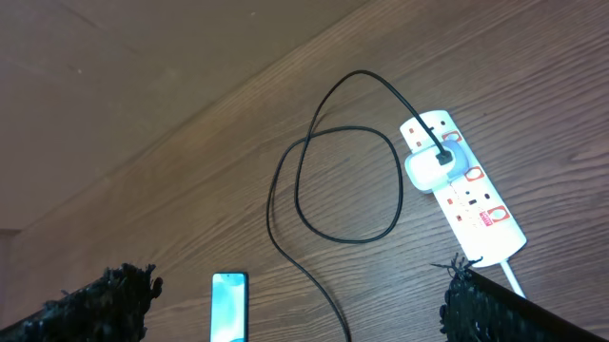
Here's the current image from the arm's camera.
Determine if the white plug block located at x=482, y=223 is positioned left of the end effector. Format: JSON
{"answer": false}
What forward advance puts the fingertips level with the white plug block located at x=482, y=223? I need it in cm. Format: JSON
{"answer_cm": 23.1}
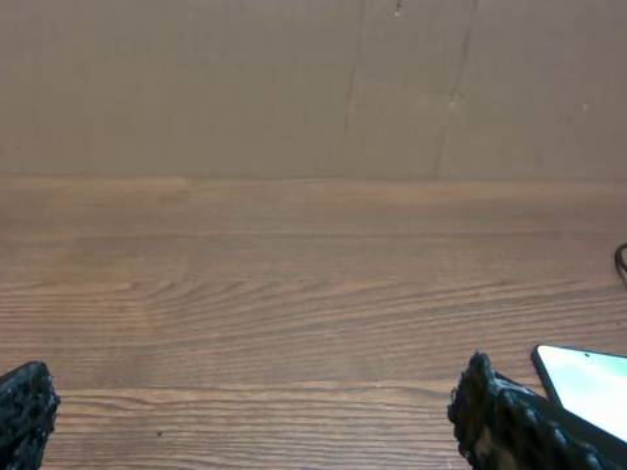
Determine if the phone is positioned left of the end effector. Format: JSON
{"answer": false}
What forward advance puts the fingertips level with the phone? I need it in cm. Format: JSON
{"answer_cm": 15.3}
